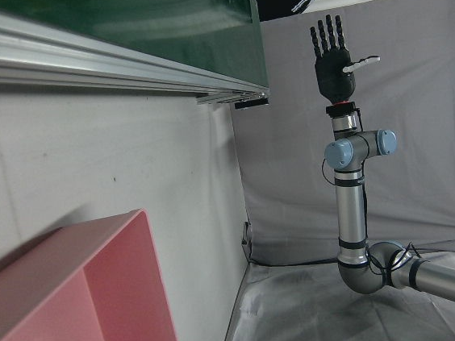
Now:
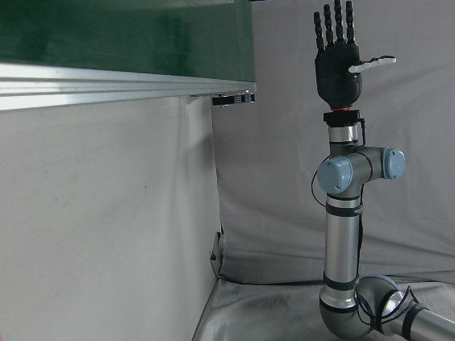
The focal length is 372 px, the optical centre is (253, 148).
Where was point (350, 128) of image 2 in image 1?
[349, 117]
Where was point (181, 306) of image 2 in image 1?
[223, 275]
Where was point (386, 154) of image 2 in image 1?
[379, 134]
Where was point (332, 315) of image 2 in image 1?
[349, 271]
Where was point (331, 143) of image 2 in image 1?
[335, 132]
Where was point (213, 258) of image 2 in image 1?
[244, 242]
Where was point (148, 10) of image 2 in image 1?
[211, 37]
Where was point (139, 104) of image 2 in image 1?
[182, 109]
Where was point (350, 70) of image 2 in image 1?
[344, 70]
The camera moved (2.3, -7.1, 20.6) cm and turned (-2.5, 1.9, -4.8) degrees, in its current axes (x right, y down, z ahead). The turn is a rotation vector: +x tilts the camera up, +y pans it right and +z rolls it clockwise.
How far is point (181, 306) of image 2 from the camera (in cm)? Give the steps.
Same point in image 1: (223, 275)
Lens distortion: small
Corrected for the turn = (223, 275) rotated by (2.5, -1.9, 4.8) degrees = (201, 254)
Disparity in y = 254 - 306 = -52 px
Pixels from centre = 254 - 148 = 106 px
Depth = (focal length * move down - pixels from centre * move ahead) / disparity = (372 * (-7.1) - 106 * 20.6) / (-52) = (-2641.2 - 2183.6) / (-52) = -4824.8 / (-52) = 92.8 cm
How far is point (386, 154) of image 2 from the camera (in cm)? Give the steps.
Same point in image 1: (379, 134)
Lens distortion: small
Corrected for the turn = (379, 134) rotated by (2.5, -1.9, 4.8) degrees = (367, 128)
Disparity in y = 128 - 154 = -26 px
Pixels from centre = 128 - 148 = -20 px
Depth = (focal length * move down - pixels from centre * move ahead) / disparity = (372 * (-7.1) - (-20) * 20.6) / (-26) = (-2641.2 - (-412)) / (-26) = -2229.2 / (-26) = 85.7 cm
